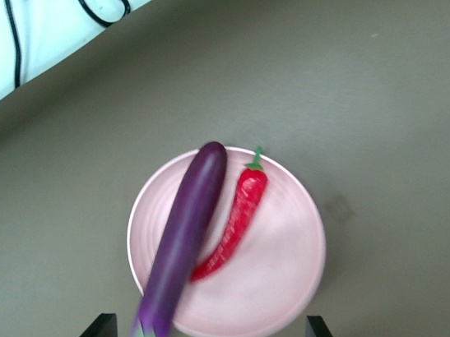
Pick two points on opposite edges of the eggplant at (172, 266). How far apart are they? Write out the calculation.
Actual size: about 3.8 cm
Edge pixels: (154, 260), (190, 273)
Size in pixels = sqrt((190 - 154)^2 + (273 - 260)^2) = 38 px
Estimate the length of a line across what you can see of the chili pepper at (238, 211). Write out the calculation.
Actual size: about 12.4 cm
Edge pixels: (208, 274), (261, 166)
Size in pixels = sqrt((261 - 208)^2 + (274 - 166)^2) = 120 px
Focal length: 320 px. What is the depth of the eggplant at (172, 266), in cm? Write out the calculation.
Depth = focal length * actual size / size in pixels = 320 * 3.8 / 38 = 32.0 cm
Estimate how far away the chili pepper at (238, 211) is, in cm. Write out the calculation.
Depth = focal length * actual size / size in pixels = 320 * 12.4 / 120 = 33.1 cm
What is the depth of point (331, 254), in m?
0.33
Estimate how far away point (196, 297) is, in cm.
34.6
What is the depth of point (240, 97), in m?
0.33
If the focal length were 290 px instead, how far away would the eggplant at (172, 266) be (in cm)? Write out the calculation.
Depth = focal length * actual size / size in pixels = 290 * 3.8 / 38 = 29.0 cm
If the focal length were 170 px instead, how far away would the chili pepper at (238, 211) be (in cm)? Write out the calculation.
Depth = focal length * actual size / size in pixels = 170 * 12.4 / 120 = 17.6 cm
